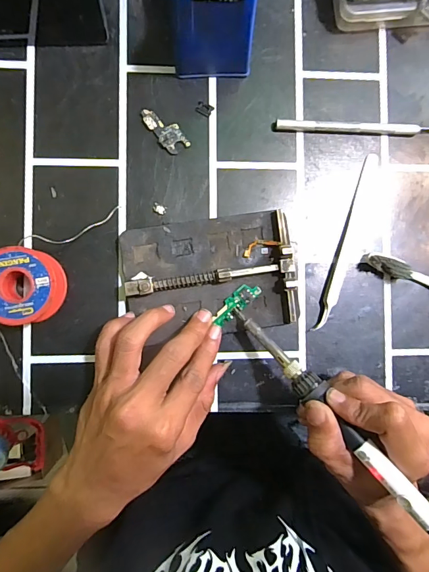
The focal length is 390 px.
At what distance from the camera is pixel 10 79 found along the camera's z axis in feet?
1.002

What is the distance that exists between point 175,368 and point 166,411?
0.092 feet

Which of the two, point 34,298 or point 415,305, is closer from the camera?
point 34,298

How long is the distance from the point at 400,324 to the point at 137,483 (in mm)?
234

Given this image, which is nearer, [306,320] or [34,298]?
[34,298]

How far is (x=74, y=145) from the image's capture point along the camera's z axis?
307 millimetres

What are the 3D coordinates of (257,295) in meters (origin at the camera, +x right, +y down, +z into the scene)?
(0.033, 0.007, 0.301)

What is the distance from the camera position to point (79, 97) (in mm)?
308

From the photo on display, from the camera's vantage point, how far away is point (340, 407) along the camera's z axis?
252mm

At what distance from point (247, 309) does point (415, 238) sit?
0.152 metres

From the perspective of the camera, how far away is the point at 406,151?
32.5 cm

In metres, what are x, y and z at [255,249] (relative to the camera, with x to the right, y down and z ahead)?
(0.032, -0.028, 0.305)

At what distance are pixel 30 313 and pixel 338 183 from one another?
9.97 inches

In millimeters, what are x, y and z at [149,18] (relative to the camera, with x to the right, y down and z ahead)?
(-51, -212, 313)

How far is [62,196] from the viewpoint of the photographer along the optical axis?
30.4 centimetres

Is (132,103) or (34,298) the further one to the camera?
(132,103)

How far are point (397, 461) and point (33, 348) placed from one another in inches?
10.35

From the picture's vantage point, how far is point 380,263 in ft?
1.000

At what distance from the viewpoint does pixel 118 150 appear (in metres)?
0.308

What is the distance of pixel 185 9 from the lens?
9.94 inches

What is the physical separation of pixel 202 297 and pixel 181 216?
6.6 centimetres
